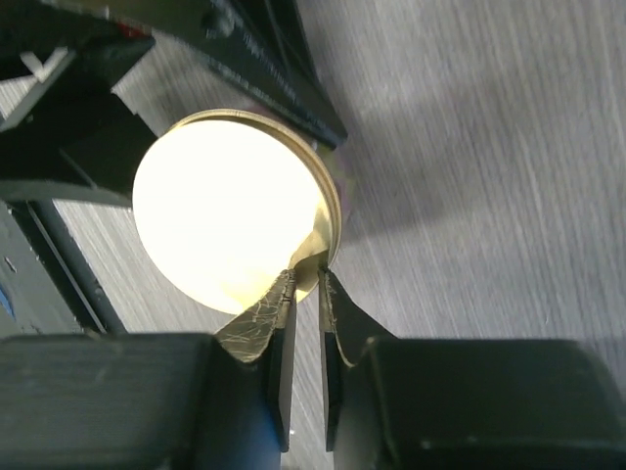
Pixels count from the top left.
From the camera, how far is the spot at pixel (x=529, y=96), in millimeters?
About 162 mm.
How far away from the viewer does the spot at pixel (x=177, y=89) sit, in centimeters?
20.3 cm from the camera.
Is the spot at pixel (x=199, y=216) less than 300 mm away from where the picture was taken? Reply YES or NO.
YES
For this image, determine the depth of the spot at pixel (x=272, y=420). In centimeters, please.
Looks like 7.1 cm.
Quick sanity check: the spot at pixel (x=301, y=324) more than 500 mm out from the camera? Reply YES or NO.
NO
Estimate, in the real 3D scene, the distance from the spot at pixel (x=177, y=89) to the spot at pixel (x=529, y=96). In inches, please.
They're about 6.7 in apart.
